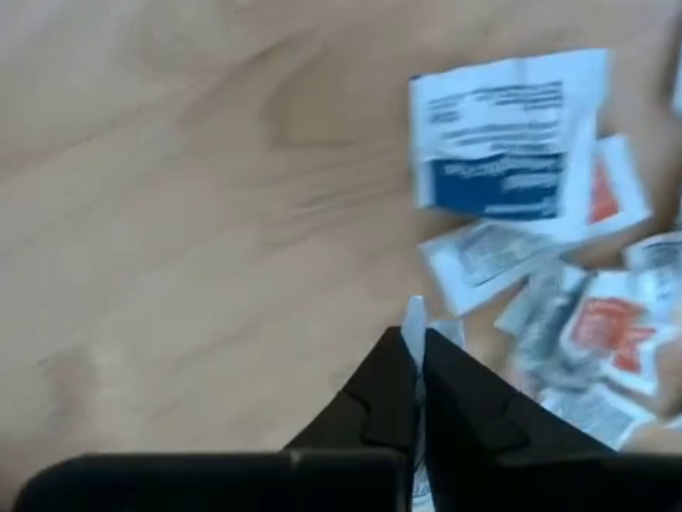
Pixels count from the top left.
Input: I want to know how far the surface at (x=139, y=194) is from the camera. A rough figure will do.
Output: About 13cm.
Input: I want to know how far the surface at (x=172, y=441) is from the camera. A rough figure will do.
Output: About 17cm.
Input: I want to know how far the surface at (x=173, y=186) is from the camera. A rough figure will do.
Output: About 13cm.
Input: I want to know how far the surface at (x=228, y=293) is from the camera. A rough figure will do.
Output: About 14cm.
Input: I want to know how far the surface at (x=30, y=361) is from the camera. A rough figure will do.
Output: About 15cm.
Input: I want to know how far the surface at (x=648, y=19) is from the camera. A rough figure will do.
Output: About 11cm.
